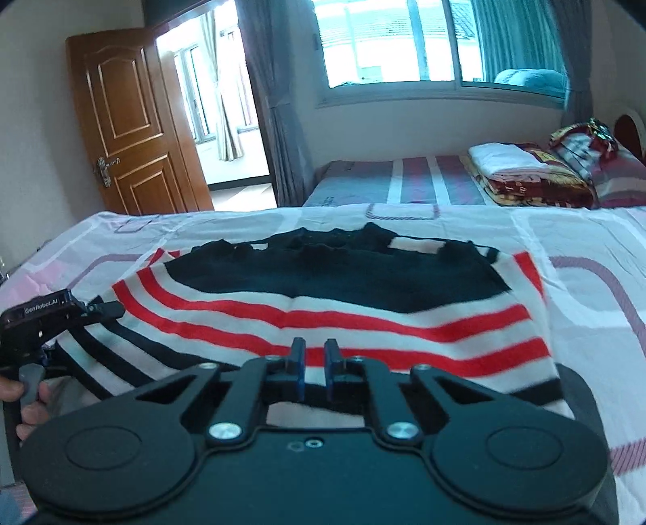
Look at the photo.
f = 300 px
**Question:** Can you tell if point (x=459, y=248) is more than 0.2 m away from the camera?
Options: Yes | No
**Answer:** Yes

**Question:** For this image, determine the depth of point (x=80, y=298).
Options: 0.713 m | 1.373 m | 0.370 m | 2.645 m
**Answer:** 0.370 m

**Question:** Tell which is farther away: point (x=387, y=281) or point (x=185, y=61).
Options: point (x=387, y=281) | point (x=185, y=61)
**Answer:** point (x=185, y=61)

